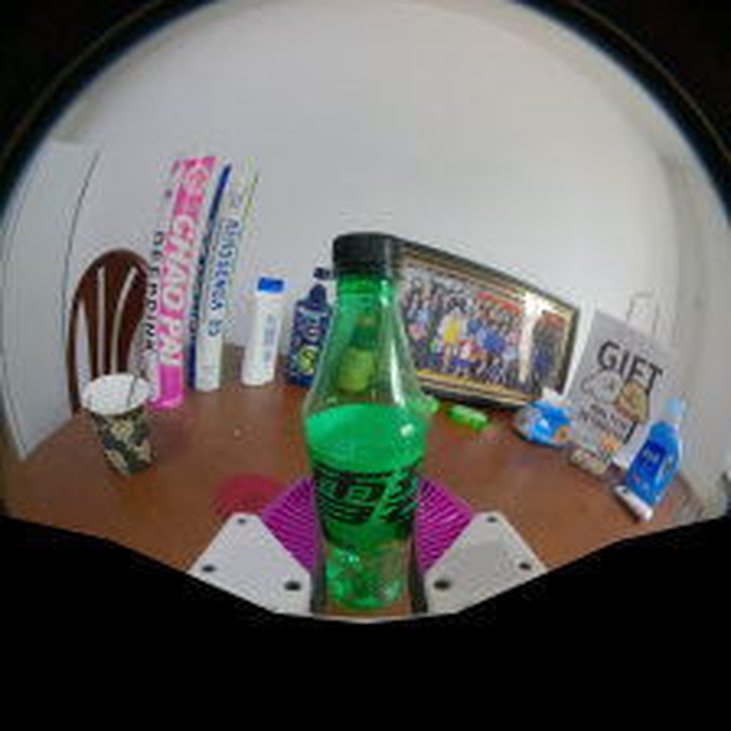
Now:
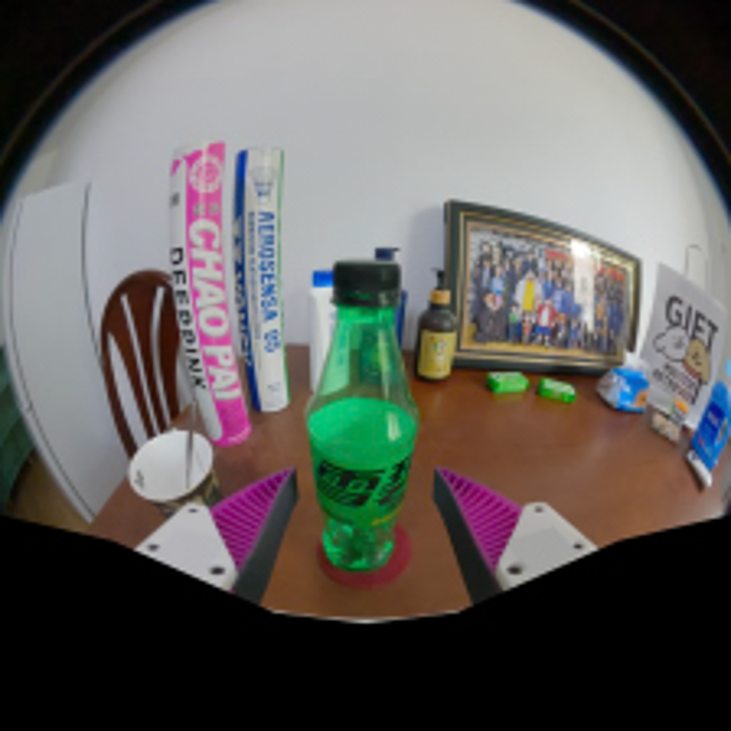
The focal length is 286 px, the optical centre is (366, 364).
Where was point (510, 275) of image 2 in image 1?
[437, 310]
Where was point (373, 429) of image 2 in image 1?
moved
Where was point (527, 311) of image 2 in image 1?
[448, 344]
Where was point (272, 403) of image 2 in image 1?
[205, 382]
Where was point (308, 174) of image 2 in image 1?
[278, 195]
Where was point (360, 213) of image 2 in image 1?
[314, 238]
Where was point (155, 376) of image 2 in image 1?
[110, 351]
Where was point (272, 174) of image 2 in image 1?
[245, 190]
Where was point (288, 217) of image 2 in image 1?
[250, 228]
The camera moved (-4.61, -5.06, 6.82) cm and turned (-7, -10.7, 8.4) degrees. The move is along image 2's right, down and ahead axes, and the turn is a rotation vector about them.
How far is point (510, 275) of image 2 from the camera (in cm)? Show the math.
In image 1: (437, 310)
Lens distortion: too large to triangulate
Estimated depth ≈ 53.7 cm
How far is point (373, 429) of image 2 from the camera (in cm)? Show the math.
In image 1: it moved, so can't triangulate
Estimated depth ≈ 13.2 cm
